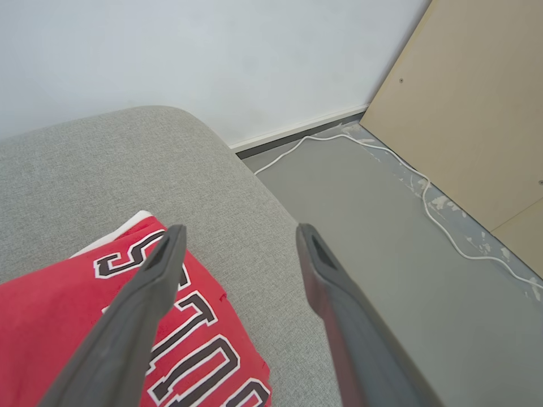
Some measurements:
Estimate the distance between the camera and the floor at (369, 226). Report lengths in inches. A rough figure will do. 29 in
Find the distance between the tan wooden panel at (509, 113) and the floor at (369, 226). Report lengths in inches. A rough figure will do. 17 in
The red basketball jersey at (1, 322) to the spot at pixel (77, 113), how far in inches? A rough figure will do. 16 in
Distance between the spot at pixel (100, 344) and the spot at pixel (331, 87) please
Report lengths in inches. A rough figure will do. 35 in
